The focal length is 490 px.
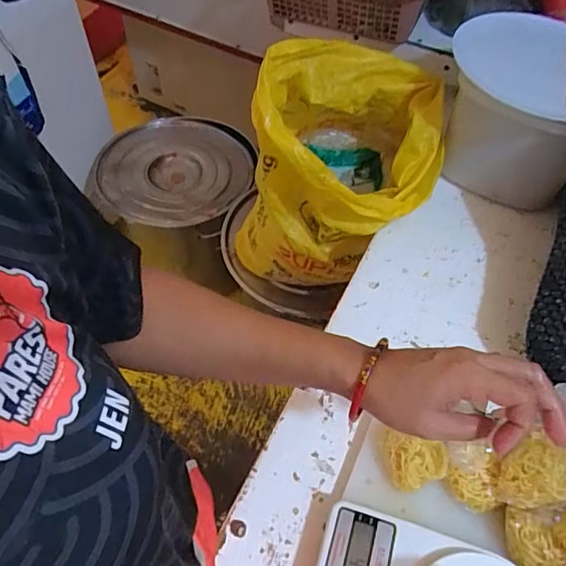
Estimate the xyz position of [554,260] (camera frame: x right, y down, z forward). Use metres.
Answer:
(0.331, -0.028, 0.594)

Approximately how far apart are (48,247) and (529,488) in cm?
46.0

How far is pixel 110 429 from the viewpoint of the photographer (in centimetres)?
20.2

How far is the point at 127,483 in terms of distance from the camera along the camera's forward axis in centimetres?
19.9

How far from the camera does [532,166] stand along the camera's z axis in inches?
26.85

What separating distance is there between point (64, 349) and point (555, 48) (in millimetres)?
851

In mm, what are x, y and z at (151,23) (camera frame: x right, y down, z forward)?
(-463, -914, 1718)

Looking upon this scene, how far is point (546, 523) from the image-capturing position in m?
0.453

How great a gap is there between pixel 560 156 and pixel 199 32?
1360 mm

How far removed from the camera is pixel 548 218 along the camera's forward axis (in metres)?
0.731

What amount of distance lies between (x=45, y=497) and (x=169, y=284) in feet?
0.771

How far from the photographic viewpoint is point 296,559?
1.592 feet

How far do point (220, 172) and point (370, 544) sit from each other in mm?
1082

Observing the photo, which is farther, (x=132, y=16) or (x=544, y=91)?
(x=132, y=16)

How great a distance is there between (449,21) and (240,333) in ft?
2.837

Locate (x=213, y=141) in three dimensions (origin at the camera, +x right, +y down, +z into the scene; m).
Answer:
(-0.200, -0.409, 1.410)

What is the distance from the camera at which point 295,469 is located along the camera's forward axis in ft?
1.739

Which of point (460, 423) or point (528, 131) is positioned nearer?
point (460, 423)

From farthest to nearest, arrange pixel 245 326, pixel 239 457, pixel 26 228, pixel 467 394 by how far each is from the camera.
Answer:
1. pixel 239 457
2. pixel 245 326
3. pixel 467 394
4. pixel 26 228

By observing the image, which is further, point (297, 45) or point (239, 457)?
point (239, 457)

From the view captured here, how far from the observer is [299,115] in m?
0.861

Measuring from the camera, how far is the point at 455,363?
0.324 meters

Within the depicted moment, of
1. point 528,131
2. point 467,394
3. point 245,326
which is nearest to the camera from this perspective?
point 467,394
